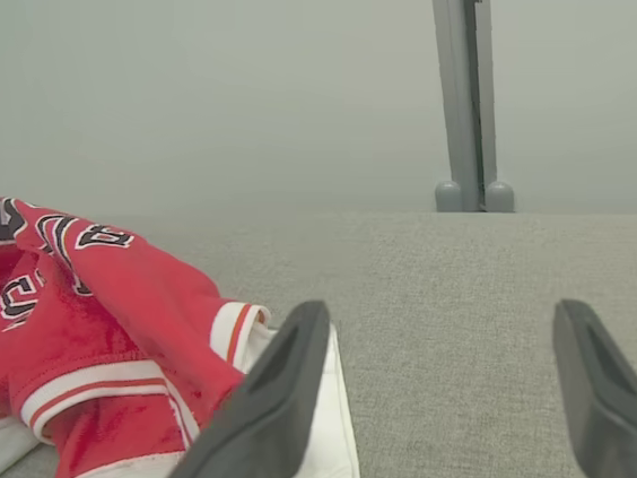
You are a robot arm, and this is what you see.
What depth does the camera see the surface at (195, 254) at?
The surface at (195, 254) sits 46.2cm from the camera.
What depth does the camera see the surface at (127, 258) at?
The z-distance from the camera to the surface at (127, 258) is 30.5cm.
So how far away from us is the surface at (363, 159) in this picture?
The range from the camera to the surface at (363, 159) is 80.6cm.
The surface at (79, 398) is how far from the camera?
Measured from the camera, the surface at (79, 398) is 27.7cm away.
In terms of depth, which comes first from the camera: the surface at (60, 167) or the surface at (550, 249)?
In this photo, of the surface at (60, 167) and the surface at (550, 249), the one closer to the camera is the surface at (550, 249).
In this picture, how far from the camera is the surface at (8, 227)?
In camera coordinates, the surface at (8, 227) has a depth of 38.9cm.
